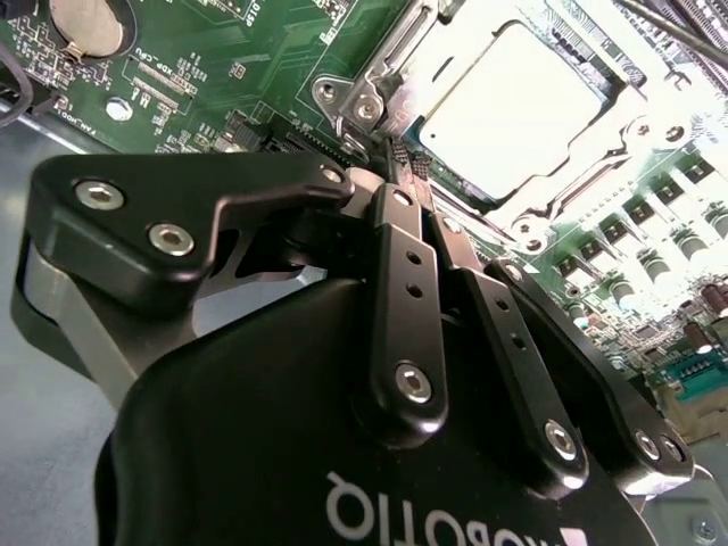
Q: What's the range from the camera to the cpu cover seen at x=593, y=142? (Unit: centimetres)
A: The camera is 13.7 cm from the cpu cover seen at x=593, y=142.
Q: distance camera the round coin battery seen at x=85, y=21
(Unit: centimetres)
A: Its depth is about 12.5 cm.
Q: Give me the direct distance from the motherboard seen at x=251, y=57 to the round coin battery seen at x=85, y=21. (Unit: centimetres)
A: I'd say 4.6 cm.
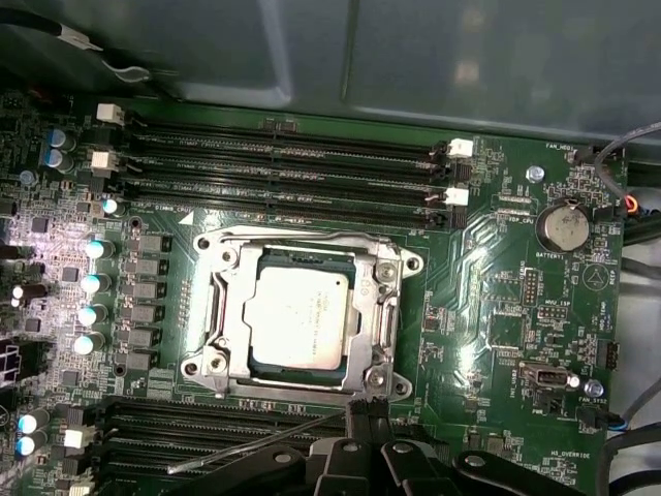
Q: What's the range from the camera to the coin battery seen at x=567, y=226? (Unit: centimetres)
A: The camera is 17.9 cm from the coin battery seen at x=567, y=226.
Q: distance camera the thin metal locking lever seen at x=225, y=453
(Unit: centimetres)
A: Its depth is about 17.6 cm.
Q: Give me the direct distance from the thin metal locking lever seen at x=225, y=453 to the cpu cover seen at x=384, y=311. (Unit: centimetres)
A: I'd say 9.2 cm.
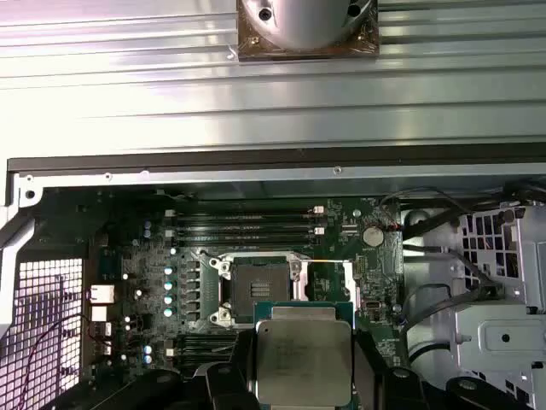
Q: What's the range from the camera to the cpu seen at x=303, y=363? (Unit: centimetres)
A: The camera is 15.0 cm from the cpu seen at x=303, y=363.
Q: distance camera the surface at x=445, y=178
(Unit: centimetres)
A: Its depth is about 20.5 cm.
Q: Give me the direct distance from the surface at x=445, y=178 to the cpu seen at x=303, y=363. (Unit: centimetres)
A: I'd say 13.9 cm.
